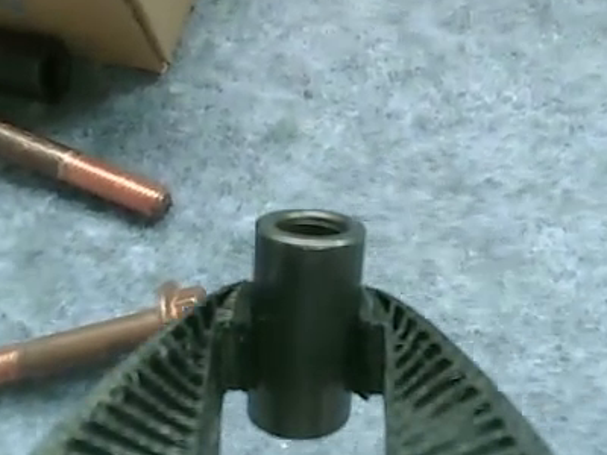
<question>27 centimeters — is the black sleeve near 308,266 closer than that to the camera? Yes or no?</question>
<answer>Yes.</answer>
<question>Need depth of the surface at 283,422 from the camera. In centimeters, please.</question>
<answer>The surface at 283,422 sits about 11.8 centimeters away.</answer>
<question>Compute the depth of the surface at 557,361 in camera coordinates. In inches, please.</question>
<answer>Estimated at 6.5 inches.</answer>
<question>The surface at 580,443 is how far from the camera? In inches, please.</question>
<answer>Roughly 6.2 inches from the viewpoint.</answer>
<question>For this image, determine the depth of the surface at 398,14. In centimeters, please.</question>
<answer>20.2 centimeters or so.</answer>
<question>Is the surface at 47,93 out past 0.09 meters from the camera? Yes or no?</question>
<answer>Yes.</answer>
